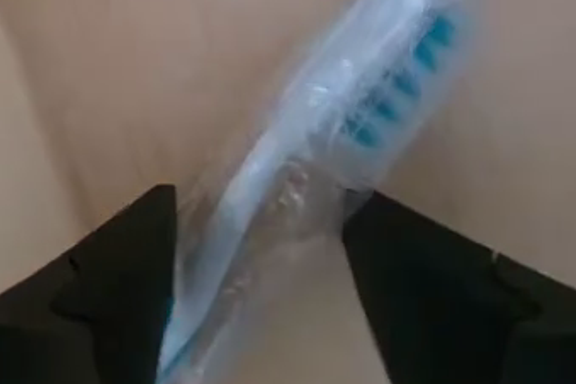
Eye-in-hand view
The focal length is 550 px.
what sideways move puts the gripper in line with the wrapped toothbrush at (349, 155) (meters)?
0.011 meters right
